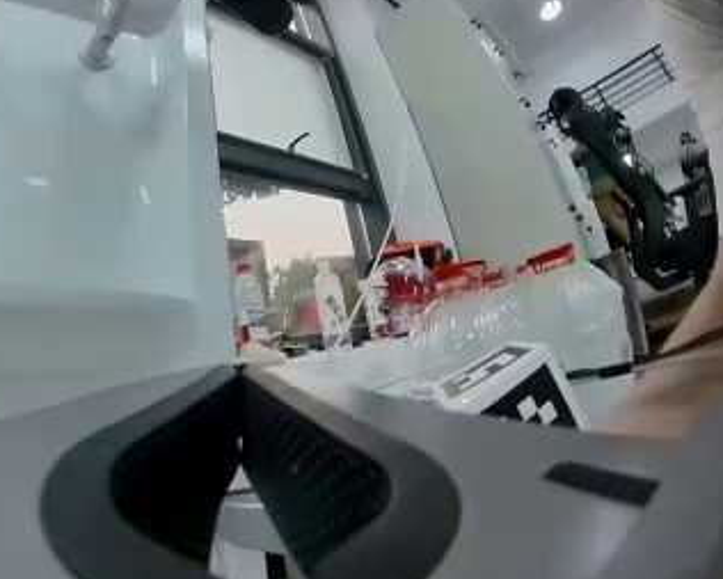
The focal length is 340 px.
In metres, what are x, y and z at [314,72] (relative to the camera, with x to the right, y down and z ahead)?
(-0.178, -1.108, 1.557)

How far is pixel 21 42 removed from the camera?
4.58 inches

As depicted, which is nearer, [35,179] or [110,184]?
[35,179]

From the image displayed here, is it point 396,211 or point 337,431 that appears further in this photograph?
point 396,211

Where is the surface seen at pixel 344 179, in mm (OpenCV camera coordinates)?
(-57, -463, 1450)

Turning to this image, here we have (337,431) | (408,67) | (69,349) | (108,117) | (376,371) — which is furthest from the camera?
(408,67)

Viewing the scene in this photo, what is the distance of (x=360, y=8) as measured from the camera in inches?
62.31

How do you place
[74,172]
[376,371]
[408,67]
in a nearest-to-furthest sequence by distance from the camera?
1. [74,172]
2. [376,371]
3. [408,67]

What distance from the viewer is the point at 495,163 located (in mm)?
1299

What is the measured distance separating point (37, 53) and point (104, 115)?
0.241 feet

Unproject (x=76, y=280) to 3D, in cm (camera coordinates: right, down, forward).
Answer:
(-15.1, 0.3, 14.6)

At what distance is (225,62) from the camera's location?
107.7cm

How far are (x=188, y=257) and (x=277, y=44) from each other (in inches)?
66.03

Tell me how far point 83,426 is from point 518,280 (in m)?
1.126

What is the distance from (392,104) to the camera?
1.525 m

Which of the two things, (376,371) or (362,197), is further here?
(362,197)

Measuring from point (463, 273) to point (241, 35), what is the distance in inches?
53.16

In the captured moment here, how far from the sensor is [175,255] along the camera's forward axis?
0.627 feet

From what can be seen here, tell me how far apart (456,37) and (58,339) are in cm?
172.3

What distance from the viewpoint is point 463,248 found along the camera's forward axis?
4.585 feet

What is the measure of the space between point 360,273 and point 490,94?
0.908m

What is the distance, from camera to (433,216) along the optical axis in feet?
4.707

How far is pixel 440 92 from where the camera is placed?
4.551ft
